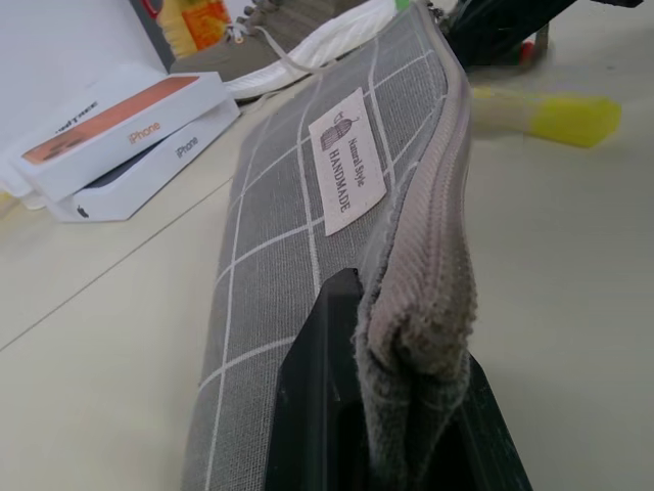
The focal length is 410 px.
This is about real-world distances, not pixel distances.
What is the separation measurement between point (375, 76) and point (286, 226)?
0.066 metres

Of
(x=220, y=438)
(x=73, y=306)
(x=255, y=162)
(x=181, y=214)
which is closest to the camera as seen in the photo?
(x=220, y=438)

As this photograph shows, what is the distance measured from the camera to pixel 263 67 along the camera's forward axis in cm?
42.6

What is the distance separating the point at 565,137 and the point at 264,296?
16.7 cm

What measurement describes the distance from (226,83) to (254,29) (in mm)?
64

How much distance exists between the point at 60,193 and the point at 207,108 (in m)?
0.142

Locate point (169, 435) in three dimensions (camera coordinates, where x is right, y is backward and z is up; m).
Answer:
(-0.054, -0.138, -0.064)

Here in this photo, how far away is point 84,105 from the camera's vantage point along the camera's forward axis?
1.378 feet

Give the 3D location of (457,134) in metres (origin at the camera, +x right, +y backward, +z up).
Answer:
(0.028, -0.086, 0.024)

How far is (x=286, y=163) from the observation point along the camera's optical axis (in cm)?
15.6

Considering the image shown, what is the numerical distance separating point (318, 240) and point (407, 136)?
4.0 cm

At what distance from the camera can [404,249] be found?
0.064 metres

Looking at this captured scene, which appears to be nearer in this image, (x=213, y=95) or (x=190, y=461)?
(x=190, y=461)

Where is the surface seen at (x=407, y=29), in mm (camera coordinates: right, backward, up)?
(31, -154, 84)

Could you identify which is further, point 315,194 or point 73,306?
point 73,306

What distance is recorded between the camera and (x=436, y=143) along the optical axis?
84 mm

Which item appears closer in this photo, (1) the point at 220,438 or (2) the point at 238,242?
(1) the point at 220,438

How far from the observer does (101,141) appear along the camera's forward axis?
31.9 cm

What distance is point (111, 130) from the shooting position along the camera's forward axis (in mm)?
324

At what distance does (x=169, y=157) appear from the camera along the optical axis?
1.131 ft

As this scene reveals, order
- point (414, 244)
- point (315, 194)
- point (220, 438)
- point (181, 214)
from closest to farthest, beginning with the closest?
point (414, 244)
point (220, 438)
point (315, 194)
point (181, 214)

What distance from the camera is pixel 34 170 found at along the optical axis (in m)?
0.307

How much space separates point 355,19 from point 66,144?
0.316m
